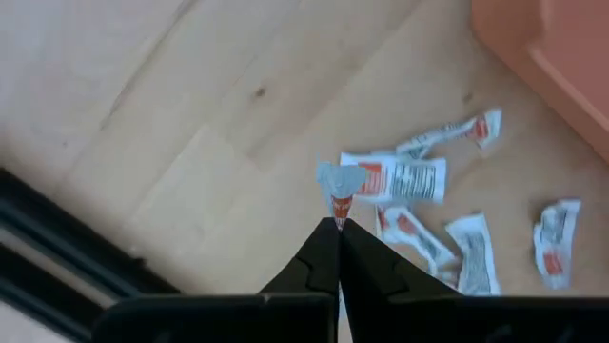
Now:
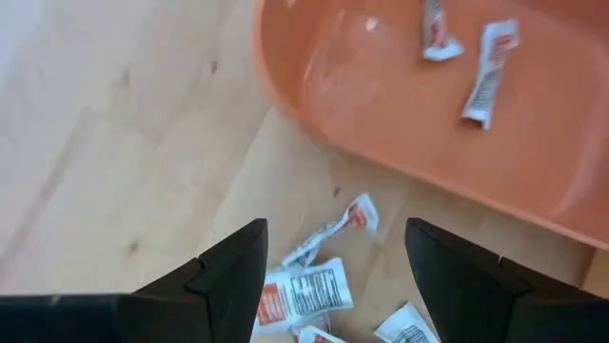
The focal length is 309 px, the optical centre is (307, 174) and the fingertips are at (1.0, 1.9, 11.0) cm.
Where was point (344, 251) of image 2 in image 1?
[451, 155]
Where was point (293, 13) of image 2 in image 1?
out of view
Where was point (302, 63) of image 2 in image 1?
out of view
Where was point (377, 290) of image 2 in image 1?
[462, 195]
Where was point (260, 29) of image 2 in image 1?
out of view
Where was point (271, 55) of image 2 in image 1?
out of view
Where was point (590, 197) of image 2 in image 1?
out of view
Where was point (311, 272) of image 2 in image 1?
[417, 164]
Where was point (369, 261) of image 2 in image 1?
[467, 170]
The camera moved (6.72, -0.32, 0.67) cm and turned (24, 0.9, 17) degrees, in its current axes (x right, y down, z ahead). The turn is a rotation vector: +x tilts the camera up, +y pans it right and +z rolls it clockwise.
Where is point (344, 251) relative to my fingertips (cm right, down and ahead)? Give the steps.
Match in image 1: (451, 155)
Lens distortion: small
With the camera's turn undone = (451, 155) rotated by (-24, -0.9, -17) degrees = (457, 243)
Shift in x = 457 - 344 = 113 px
Pixels from centre = 457 - 307 = 150 px
Depth = (focal length * move right - pixels from centre * move ahead) / shift = (309 * 6.72 - 150 * 0.67) / 113 = (2076.48 - 100.5) / 113 = 1975.98 / 113 = 17.5 cm
Right of the camera = (x - centre x) * depth / focal length = (344 - 307) * 17.5 / 309 = 2.1 cm
Down from the camera = (y - centre y) * depth / focal length = (251 - 174) * 17.5 / 309 = 4.4 cm
From the fingertips = (right, down, depth) - fingertips = (2.1, 4.4, 17.5) - (1.0, 1.9, 11.0) = (1.1, 2.5, 6.5) cm
Between the fingers? no
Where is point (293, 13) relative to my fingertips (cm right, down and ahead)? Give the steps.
Match in image 1: out of view, so can't triangulate
Depth by eye ≈ 13.8 cm
Right of the camera = (x - centre x) * depth / focal length = (293 - 307) * 13.8 / 309 = -0.6 cm
Down from the camera = (y - centre y) * depth / focal length = (13 - 174) * 13.8 / 309 = -7.2 cm
From the fingertips = (right, down, depth) - fingertips = (-0.6, -7.2, 13.8) - (1.0, 1.9, 11.0) = (-1.6, -9.1, 2.8) cm
Between the fingers? no
